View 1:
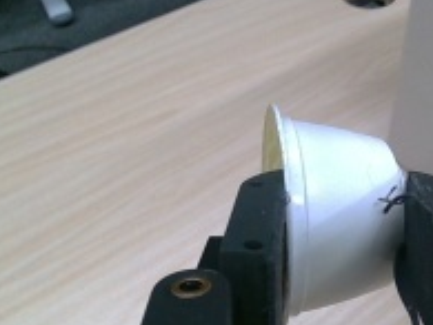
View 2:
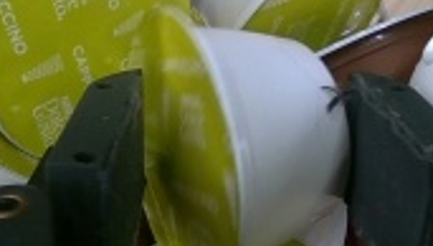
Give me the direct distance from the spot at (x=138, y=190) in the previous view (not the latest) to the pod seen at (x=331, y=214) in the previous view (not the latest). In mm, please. ~225 millimeters
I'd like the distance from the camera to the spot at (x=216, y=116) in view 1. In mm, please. It's 342 millimeters away.
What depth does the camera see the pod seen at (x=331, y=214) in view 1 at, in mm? Depth: 94 millimeters.
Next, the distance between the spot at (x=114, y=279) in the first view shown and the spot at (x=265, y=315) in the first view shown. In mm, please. That's roughly 207 millimeters.
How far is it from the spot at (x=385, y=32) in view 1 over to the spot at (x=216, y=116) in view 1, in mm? About 161 millimeters, straight-line.
